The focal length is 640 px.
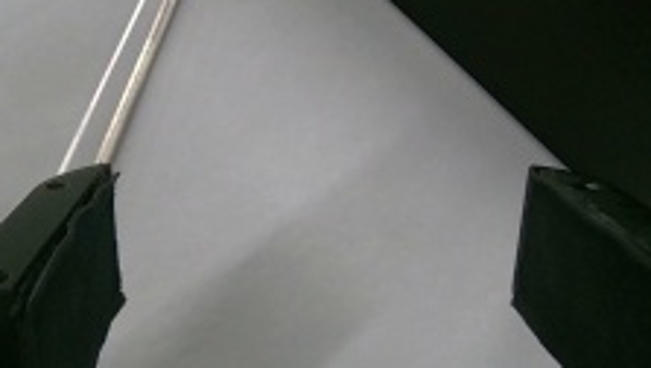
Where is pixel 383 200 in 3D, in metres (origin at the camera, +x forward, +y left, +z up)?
(0.174, -0.015, -0.004)

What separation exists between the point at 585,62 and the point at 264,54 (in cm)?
8.5

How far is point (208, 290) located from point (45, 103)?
71 mm

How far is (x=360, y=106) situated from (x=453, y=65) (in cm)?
3.2

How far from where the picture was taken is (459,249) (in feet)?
0.562

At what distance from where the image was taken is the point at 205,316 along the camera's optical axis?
6.19 inches

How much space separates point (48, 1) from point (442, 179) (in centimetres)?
12.8

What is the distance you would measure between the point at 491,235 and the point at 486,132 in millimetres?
30

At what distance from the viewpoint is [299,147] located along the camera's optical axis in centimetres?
17.6

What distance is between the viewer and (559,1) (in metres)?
0.147

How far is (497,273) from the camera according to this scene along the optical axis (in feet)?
0.558

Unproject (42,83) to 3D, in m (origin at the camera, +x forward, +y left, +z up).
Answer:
(0.174, 0.081, 0.029)

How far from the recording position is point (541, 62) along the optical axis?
164 millimetres

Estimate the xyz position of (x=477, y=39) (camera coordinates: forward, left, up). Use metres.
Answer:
(0.176, -0.041, 0.039)

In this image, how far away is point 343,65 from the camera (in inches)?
7.34

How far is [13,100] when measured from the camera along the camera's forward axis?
0.171 m

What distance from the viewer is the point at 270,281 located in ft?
0.532
